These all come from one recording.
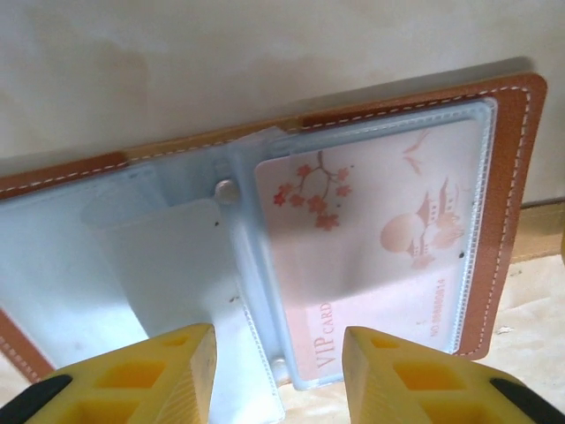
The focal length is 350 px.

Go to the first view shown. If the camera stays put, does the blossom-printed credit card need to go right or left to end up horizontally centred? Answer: left
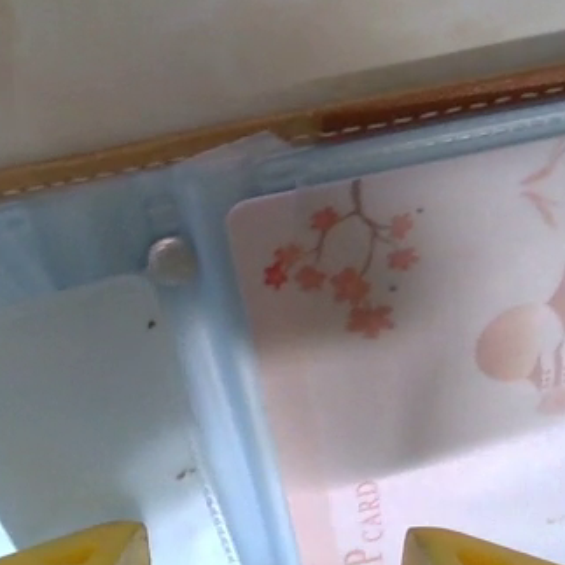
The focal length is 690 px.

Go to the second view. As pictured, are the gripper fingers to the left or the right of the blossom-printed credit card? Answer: left
